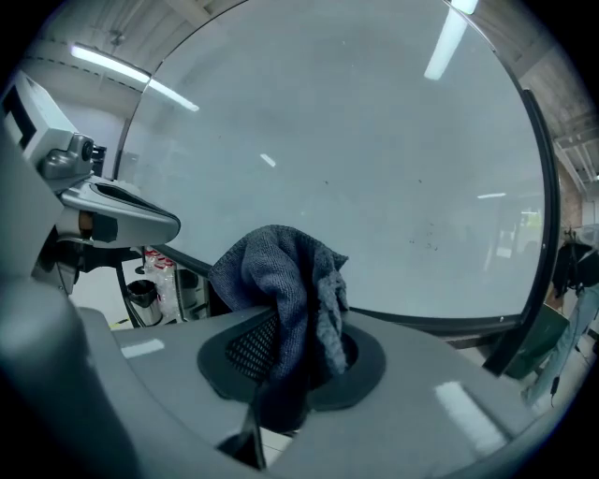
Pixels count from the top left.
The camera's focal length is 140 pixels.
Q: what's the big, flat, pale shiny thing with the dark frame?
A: It's a whiteboard.
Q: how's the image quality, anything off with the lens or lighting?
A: fisheye distortion, dark corners, a bit soft, light glare on the board
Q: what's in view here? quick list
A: whiteboard, cloth, gripper, robot arm, ceiling lights
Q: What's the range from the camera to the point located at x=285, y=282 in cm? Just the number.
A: 9.2
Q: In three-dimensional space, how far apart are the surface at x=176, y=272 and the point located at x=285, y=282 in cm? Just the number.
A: 98.6
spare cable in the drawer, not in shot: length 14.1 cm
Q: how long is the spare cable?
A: 14.1 cm
